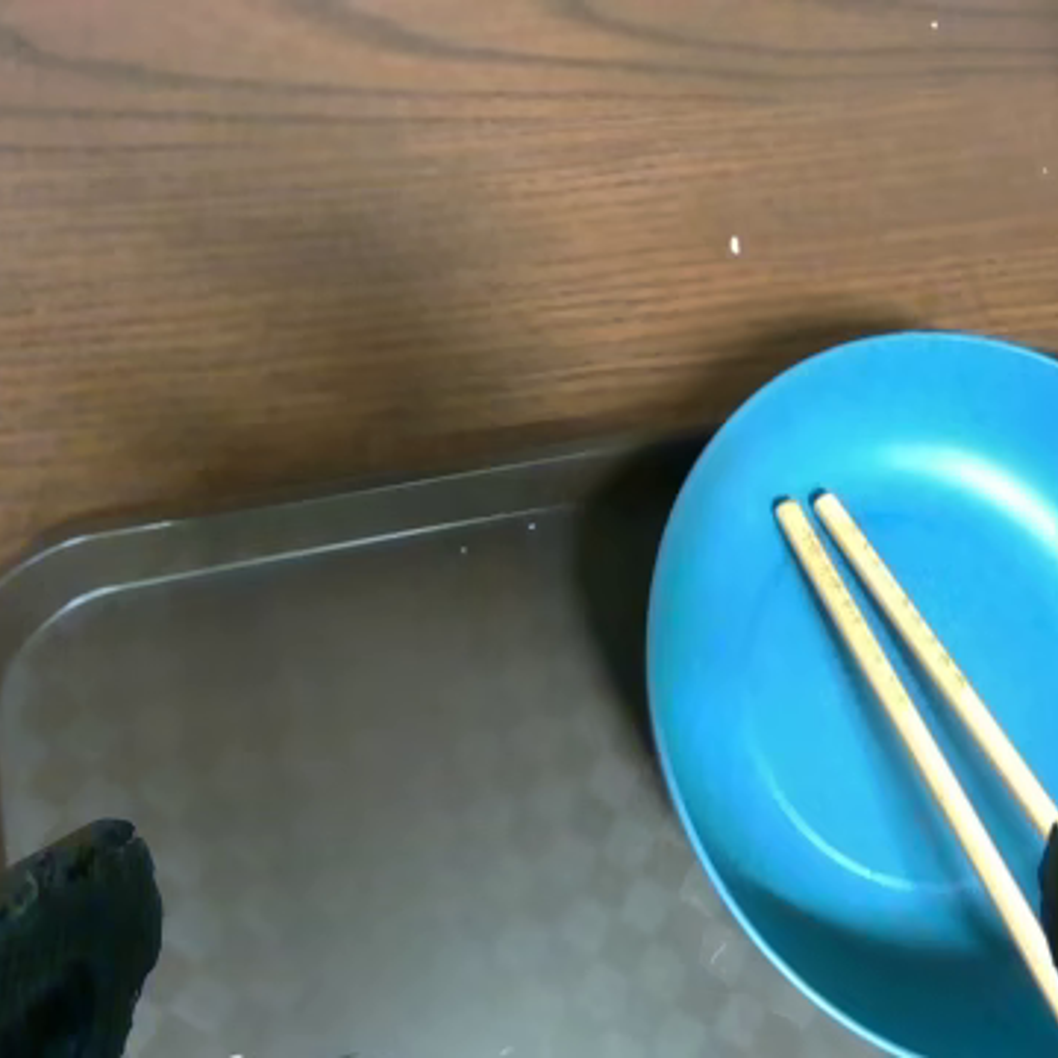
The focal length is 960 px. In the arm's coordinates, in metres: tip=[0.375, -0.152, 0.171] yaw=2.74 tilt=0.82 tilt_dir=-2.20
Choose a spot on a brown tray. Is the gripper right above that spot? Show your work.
Brown tray: pixel (312, 680)
Where the gripper would land: (434, 863)
Error right in the picture ~ -0.036 m
Error up in the picture ~ 0.047 m
Picture right, in the arm's axes = (cos(yaw), sin(yaw)) = (cos(2.74), sin(2.74)) = (-0.920, 0.391)
Picture up, in the arm's axes = (-sin(yaw), cos(yaw)) = (-0.391, -0.920)
Move = error right * picture right + error up * picture up = -0.036 * (-0.920, 0.391) + 0.047 * (-0.391, -0.920) = (0.015, -0.057) m
Target = tip + move = (0.375, -0.152) + (0.015, -0.057) = (0.390, -0.209) m
Distance to move = sqrt(0.015**2 + (-0.057)**2) = 0.059 m
Lined up (within 0.02 m)? 0.059 >= 0.02, so no
